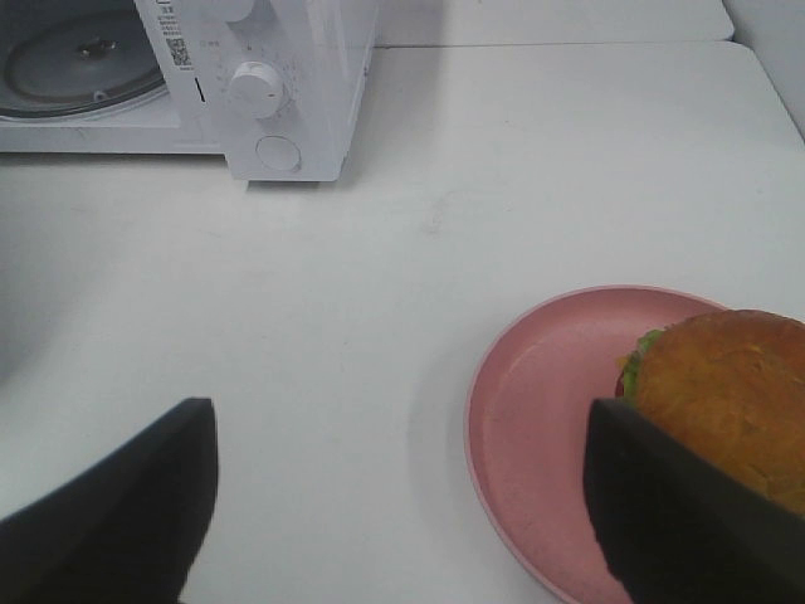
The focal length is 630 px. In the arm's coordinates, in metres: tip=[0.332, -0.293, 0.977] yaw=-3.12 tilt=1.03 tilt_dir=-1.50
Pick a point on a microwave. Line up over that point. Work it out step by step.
Microwave: at (303, 76)
Going straight down, the gripper lands: below the image
Error right in the image ≈ -0.077 m
Error up in the image ≈ 0.347 m
Image right, in the arm's axes = (cos(yaw), sin(yaw)) = (cos(-3.12), sin(-3.12)) = (-1.000, -0.022)
Image up, in the arm's axes = (-sin(yaw), cos(yaw)) = (0.022, -1.000)
Move = error right × image right + error up × image up = -0.077 × (-1.000, -0.022) + 0.347 × (0.022, -1.000) = (0.085, -0.345) m
Goal = tip + move = (0.332, -0.293) + (0.085, -0.345) = (0.417, -0.638) m
Distance to move = √(0.085² + (-0.345)²) = 0.355 m
Lined up before the move (within 0.02 m)? 0.355 ≥ 0.02, so no
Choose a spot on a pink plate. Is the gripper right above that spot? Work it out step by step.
Pink plate: at (541, 391)
Going straight down, the gripper lands: below the image
Error right in the image ≈ 0.075 m
Error up in the image ≈ 0.131 m
Image right, in the arm's axes = (cos(yaw), sin(yaw)) = (cos(-3.12), sin(-3.12)) = (-1.000, -0.022)
Image up, in the arm's axes = (-sin(yaw), cos(yaw)) = (0.022, -1.000)
Move = error right × image right + error up × image up = 0.075 × (-1.000, -0.022) + 0.131 × (0.022, -1.000) = (-0.072, -0.133) m
Goal = tip + move = (0.332, -0.293) + (-0.072, -0.133) = (0.260, -0.426) m
Distance to move = √((-0.072)² + (-0.133)²) = 0.151 m
Lined up (within 0.02 m)? 0.151 ≥ 0.02, so no
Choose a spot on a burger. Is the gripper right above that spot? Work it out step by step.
Burger: at (723, 403)
Going straight down, the gripper lands: below the image
Error right in the image ≈ 0.133 m
Error up in the image ≈ 0.075 m
Image right, in the arm's axes = (cos(yaw), sin(yaw)) = (cos(-3.12), sin(-3.12)) = (-1.000, -0.022)
Image up, in the arm's axes = (-sin(yaw), cos(yaw)) = (0.022, -1.000)
Move = error right × image right + error up × image up = 0.133 × (-1.000, -0.022) + 0.075 × (0.022, -1.000) = (-0.131, -0.078) m
Goal = tip + move = (0.332, -0.293) + (-0.131, -0.078) = (0.201, -0.371) m
Distance to move = √((-0.131)² + (-0.078)²) = 0.152 m
Lined up (within 0.02 m)? 0.152 ≥ 0.02, so no
